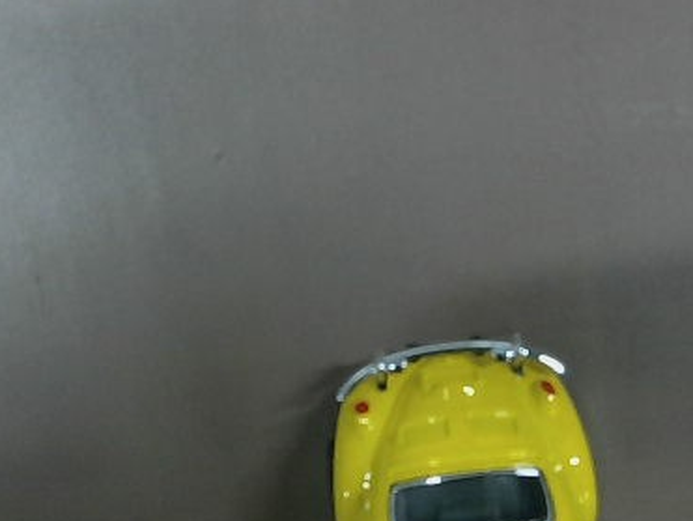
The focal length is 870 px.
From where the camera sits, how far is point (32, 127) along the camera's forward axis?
0.560 ft

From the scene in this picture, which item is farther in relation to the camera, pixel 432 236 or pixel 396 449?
pixel 432 236

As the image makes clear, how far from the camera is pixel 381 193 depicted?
169 mm

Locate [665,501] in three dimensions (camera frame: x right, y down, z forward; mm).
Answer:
(65, 49, 172)

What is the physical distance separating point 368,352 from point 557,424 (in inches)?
1.62

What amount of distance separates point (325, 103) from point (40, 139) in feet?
0.181

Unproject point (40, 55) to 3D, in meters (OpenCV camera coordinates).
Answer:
(-0.058, -0.038, 0.169)

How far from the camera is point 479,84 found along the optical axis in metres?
0.167

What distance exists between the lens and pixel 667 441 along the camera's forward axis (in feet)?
0.561

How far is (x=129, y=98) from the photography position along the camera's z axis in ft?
0.556

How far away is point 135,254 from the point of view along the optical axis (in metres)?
0.172

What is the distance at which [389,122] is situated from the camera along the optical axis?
168mm

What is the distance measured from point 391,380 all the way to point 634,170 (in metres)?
0.063

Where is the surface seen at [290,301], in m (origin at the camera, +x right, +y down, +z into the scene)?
(-0.011, 0.008, 0.171)

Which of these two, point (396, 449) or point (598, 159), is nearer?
point (396, 449)

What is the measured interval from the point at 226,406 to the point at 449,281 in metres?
0.051

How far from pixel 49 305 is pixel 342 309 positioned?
5.8 centimetres

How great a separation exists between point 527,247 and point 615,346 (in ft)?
0.087

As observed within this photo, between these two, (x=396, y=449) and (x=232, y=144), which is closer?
(x=396, y=449)

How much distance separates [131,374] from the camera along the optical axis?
0.174 m

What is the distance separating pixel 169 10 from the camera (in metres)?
0.168
